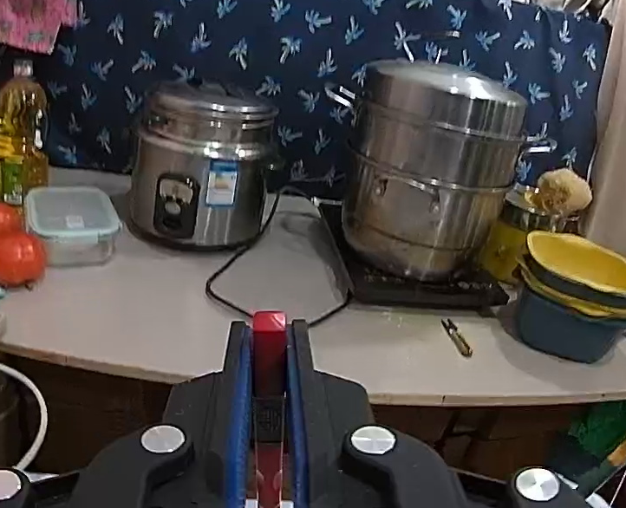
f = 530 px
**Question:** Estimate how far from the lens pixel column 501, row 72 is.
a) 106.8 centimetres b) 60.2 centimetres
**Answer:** a

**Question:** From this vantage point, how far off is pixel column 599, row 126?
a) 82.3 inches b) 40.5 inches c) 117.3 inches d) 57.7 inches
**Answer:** b

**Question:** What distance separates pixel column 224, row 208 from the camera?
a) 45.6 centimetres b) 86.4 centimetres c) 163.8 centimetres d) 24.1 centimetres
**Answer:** b

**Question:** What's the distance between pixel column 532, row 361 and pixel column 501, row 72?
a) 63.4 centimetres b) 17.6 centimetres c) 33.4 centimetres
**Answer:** a

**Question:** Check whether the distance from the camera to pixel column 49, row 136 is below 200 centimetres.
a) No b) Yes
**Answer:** b

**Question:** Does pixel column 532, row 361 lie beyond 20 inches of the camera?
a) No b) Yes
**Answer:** b

